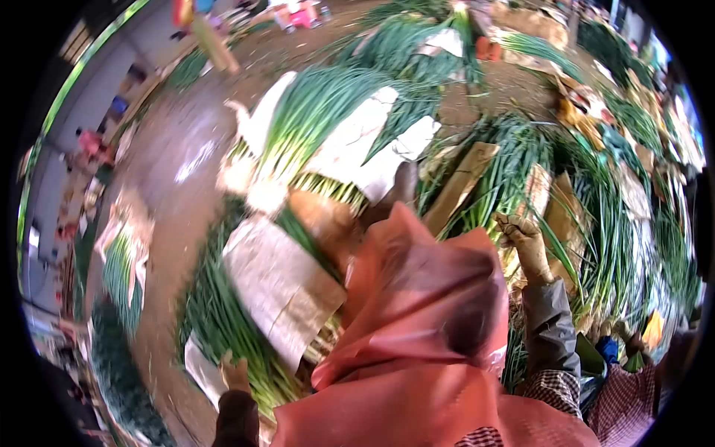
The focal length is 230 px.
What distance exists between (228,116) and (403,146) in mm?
1379

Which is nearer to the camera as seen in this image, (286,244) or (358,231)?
(286,244)

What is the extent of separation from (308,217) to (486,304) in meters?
0.671

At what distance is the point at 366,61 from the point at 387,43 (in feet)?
0.663

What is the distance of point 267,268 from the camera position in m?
0.716

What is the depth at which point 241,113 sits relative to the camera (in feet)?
2.456

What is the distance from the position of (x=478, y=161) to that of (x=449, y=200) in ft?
0.712

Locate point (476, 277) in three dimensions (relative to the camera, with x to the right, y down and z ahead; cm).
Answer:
(22.4, 10.5, 40.6)

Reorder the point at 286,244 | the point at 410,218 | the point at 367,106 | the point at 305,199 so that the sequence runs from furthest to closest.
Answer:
the point at 367,106, the point at 305,199, the point at 286,244, the point at 410,218

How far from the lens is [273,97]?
90.0 cm

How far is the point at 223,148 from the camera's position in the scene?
1.292m

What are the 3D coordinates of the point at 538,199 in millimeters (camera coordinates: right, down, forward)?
(683, -98, 698)

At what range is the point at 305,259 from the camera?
732 mm

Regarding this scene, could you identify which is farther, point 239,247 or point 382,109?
point 382,109

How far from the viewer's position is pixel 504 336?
400 millimetres

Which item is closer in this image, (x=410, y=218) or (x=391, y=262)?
(x=391, y=262)

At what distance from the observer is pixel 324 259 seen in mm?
848

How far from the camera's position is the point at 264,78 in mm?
1582

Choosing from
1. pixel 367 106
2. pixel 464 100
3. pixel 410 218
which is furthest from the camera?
pixel 464 100

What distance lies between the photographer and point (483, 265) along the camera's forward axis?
1.364 feet

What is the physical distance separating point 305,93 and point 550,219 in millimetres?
1161

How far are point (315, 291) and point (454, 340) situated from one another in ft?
1.386

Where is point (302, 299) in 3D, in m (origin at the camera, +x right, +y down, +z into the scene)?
(-0.182, 0.224, 0.643)
